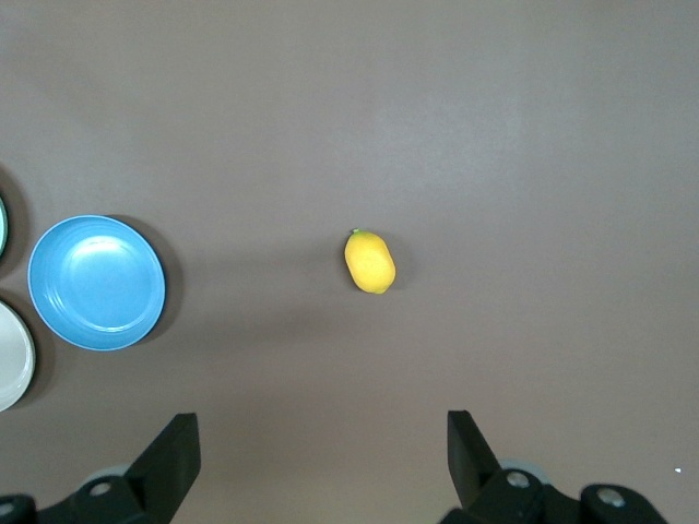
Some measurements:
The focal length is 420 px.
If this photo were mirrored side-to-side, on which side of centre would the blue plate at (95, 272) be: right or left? Right
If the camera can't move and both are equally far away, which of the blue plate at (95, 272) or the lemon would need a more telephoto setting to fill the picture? The lemon
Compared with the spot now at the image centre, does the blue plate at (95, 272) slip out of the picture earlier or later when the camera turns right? Earlier
